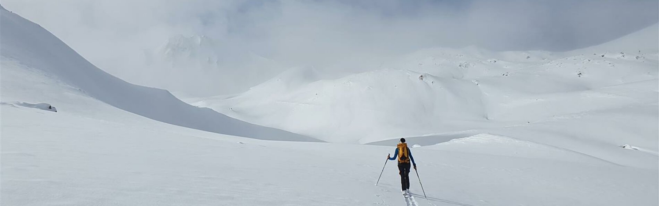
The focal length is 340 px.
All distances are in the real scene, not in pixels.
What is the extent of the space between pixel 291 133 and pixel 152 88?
24.7 m

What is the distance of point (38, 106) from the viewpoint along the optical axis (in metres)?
22.5

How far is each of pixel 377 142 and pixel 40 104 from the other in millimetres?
34357

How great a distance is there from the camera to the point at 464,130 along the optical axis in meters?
47.9

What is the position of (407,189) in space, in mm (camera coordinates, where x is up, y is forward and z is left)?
(-2636, 10352, -2378)

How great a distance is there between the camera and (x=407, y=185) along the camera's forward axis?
10141 millimetres

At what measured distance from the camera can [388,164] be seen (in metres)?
15.5

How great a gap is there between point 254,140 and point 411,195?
15340 mm

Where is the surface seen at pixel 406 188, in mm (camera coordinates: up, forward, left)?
(-2534, 10156, -2302)

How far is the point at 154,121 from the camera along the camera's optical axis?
30781 millimetres

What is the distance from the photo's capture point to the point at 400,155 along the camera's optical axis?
407 inches

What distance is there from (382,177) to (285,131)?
5270 centimetres

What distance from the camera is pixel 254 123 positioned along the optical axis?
73.3 meters

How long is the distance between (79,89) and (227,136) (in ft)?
68.9

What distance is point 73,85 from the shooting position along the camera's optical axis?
3484 cm

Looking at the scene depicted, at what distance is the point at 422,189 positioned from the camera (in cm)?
1032

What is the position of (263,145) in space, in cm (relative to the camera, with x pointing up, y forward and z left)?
(-234, 1867, 362)
